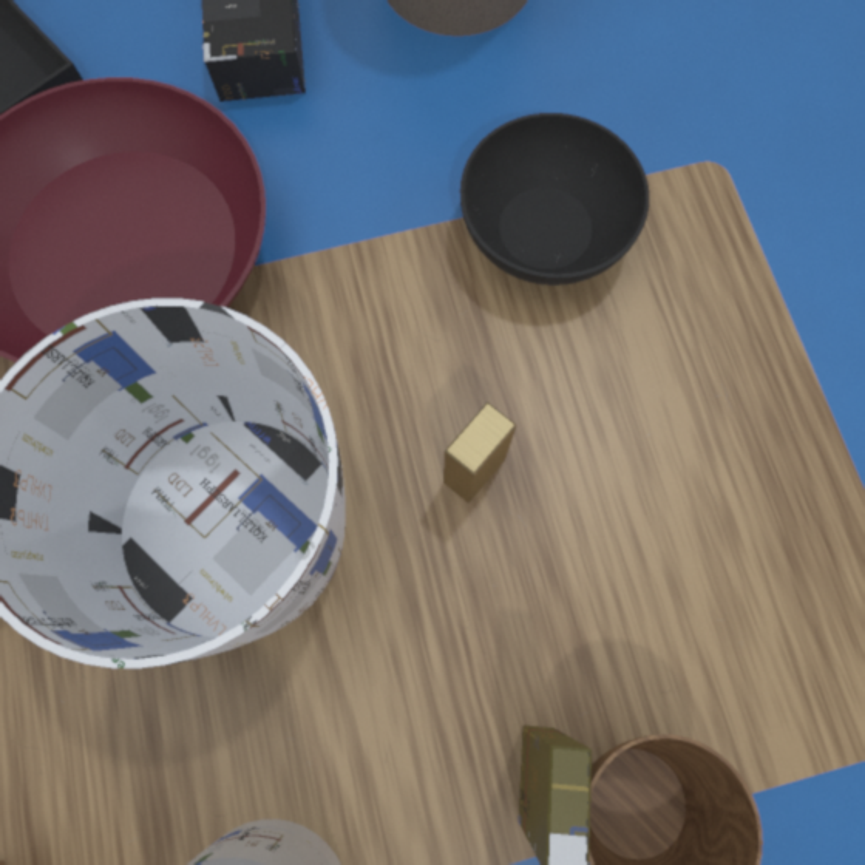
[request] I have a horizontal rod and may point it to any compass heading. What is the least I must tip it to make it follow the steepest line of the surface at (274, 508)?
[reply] 0 deg
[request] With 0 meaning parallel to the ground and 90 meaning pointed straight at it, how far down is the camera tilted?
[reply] 74 deg
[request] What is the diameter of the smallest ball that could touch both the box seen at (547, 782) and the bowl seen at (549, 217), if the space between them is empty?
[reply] 18.6 centimetres
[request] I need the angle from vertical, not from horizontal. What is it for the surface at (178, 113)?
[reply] 31 deg
